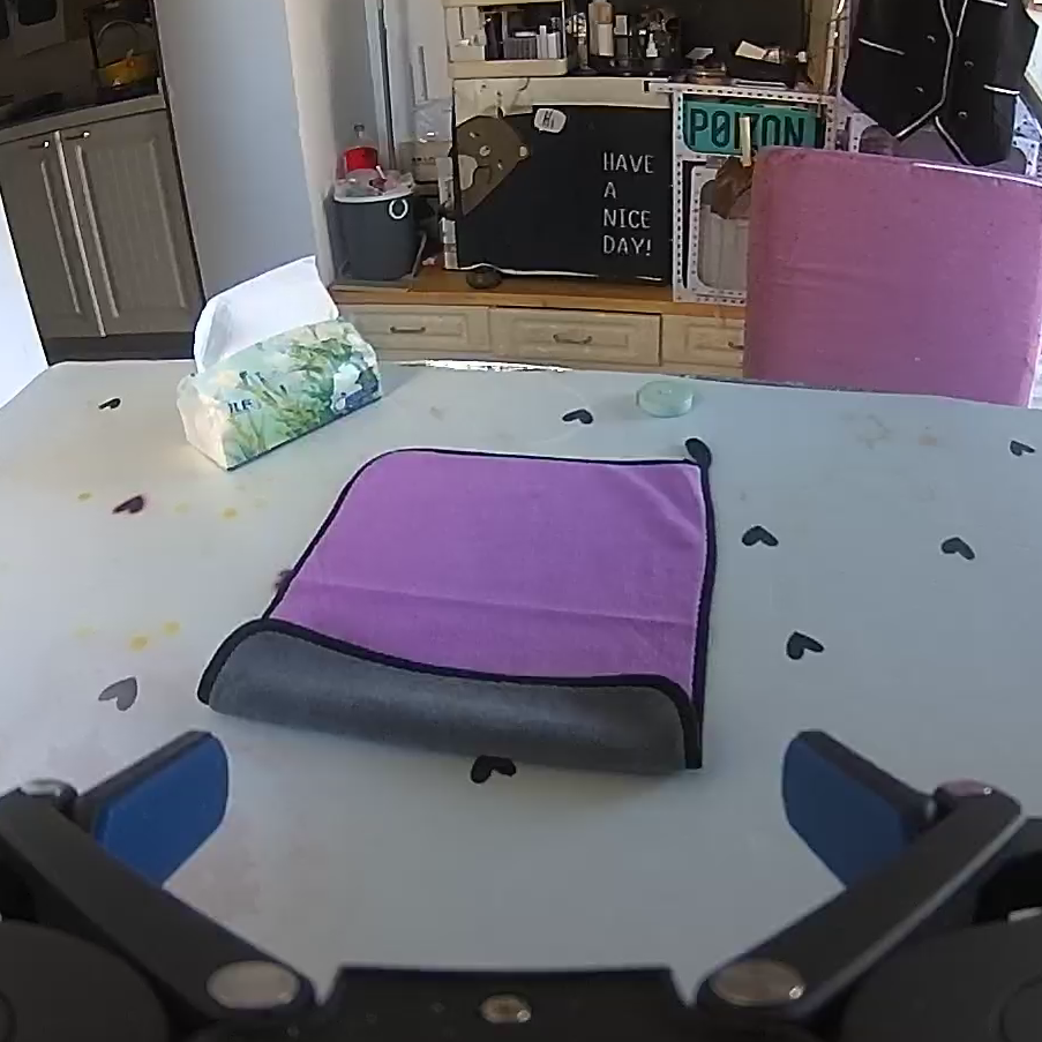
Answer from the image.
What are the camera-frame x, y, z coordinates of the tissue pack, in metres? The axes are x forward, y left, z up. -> (0.742, 0.190, 0.132)
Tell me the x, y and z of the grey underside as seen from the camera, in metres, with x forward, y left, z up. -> (0.497, 0.135, -0.093)
